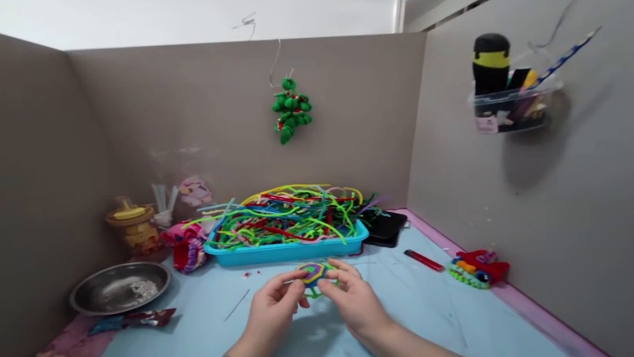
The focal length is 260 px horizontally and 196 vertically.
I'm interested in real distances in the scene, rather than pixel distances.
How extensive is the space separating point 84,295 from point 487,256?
753 millimetres

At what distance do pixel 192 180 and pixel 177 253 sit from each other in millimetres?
245

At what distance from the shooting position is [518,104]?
1.173 ft

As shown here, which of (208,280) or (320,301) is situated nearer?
(320,301)

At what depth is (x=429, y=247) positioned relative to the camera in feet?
1.986

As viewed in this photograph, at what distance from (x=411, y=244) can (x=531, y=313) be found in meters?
0.255

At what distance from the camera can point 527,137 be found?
415 mm

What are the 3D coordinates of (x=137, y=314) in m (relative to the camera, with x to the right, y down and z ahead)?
(-0.294, 0.297, 0.387)

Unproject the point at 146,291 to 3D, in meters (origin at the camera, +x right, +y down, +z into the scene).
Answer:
(-0.339, 0.297, 0.475)

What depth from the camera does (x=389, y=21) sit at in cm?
188.9

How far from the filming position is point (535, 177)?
41.2cm

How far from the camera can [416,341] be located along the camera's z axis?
29.2cm

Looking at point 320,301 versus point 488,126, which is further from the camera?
point 320,301

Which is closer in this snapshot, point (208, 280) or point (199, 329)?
point (199, 329)

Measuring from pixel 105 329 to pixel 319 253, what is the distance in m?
0.405

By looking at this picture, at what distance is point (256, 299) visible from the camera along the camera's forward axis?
13.14 inches

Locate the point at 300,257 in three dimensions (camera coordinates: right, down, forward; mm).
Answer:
(-36, 232, 552)

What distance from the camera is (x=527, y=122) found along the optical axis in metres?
0.366

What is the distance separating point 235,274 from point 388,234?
1.262 ft

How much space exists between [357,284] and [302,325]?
14.2 cm

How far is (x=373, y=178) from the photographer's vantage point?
103.6cm
